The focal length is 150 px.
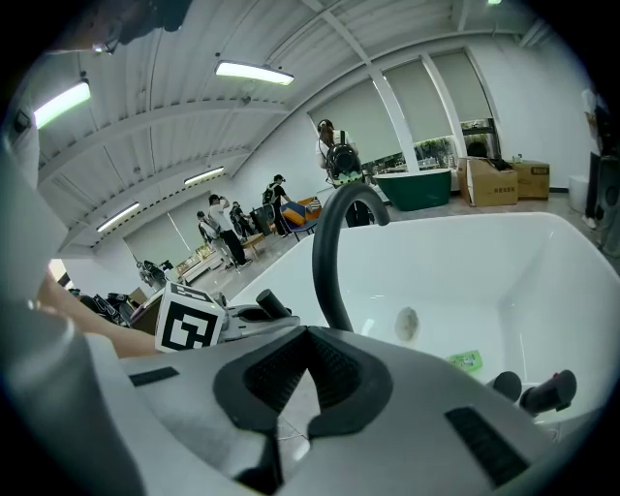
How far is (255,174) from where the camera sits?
158.83 inches

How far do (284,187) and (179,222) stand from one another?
327.7 centimetres

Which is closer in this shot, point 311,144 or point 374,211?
point 374,211

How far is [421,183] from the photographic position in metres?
1.631

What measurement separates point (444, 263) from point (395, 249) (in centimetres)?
24.2

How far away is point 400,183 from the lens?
1776mm

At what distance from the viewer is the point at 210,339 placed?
0.124 metres

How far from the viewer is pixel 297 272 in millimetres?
875

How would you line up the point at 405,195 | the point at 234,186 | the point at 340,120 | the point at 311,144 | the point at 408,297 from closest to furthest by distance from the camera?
the point at 408,297 → the point at 405,195 → the point at 340,120 → the point at 311,144 → the point at 234,186

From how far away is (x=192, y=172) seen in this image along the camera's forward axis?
9.461 ft

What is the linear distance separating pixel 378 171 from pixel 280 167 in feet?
8.032

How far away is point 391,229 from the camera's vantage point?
0.679m

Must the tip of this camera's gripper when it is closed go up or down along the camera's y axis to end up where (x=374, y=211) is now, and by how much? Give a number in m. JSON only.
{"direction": "up", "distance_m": 0.114}

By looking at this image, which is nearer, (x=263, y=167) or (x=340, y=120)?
(x=340, y=120)

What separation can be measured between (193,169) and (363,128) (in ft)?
11.975

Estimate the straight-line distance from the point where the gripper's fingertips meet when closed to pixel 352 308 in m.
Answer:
0.867

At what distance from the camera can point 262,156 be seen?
3.551 metres

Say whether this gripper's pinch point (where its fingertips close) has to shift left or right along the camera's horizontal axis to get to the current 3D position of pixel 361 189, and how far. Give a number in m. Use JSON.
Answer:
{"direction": "right", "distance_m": 0.067}

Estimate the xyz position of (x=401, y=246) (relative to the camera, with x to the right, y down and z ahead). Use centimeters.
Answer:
(45.1, -3.0, 66.6)

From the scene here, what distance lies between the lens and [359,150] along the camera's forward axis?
2.502 metres

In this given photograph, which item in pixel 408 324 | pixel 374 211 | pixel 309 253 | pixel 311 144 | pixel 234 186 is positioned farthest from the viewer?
pixel 234 186

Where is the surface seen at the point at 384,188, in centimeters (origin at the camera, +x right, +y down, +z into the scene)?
(113.2, -99.8, 203.7)

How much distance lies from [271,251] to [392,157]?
10.062 feet

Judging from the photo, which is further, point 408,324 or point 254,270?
point 254,270

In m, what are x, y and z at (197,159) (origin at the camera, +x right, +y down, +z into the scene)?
(-2.568, -2.103, 2.479)

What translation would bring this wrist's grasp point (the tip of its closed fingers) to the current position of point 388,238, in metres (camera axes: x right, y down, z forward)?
(0.407, -0.124, 0.596)

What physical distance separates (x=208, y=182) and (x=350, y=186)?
5.445m
